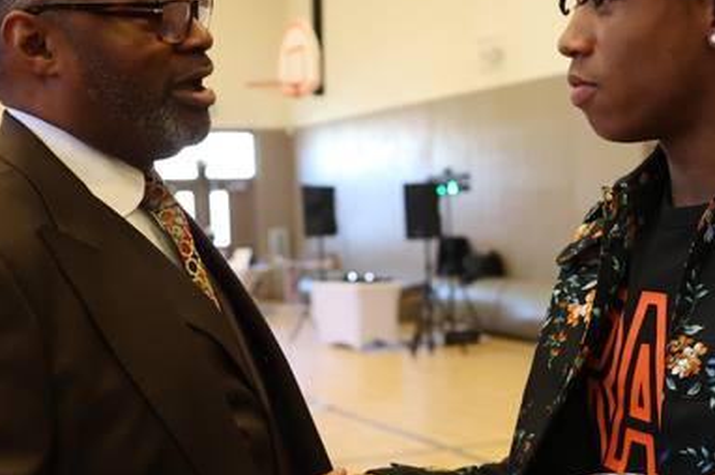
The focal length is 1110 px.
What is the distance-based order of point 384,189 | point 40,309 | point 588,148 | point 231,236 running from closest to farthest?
point 40,309, point 588,148, point 384,189, point 231,236

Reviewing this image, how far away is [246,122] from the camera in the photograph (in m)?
17.9

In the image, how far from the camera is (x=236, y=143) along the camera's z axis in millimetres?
17988

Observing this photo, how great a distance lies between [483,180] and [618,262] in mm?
11329

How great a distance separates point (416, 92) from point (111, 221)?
1308 centimetres

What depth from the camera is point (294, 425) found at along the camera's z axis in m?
1.46

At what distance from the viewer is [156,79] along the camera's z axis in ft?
4.81

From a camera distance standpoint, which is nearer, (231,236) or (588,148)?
(588,148)

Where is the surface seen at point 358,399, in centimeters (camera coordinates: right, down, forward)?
(1, 125, 848)

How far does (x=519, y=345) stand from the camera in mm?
11297

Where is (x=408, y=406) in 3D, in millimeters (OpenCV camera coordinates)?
(379, 1246, 8062)

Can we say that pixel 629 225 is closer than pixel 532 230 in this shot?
Yes

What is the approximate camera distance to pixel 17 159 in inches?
52.9

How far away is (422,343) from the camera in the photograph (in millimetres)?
11572

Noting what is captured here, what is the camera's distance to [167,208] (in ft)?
4.97

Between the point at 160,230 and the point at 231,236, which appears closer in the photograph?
the point at 160,230

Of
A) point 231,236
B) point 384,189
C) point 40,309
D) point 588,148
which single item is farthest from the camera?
point 231,236

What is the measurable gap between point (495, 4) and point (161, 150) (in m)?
11.3

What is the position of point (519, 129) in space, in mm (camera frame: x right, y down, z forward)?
(1753, -1157, 12010)

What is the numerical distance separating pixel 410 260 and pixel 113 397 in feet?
44.2

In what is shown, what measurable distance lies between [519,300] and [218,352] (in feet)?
33.7

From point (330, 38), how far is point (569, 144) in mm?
6201

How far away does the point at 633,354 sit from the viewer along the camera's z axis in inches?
54.6
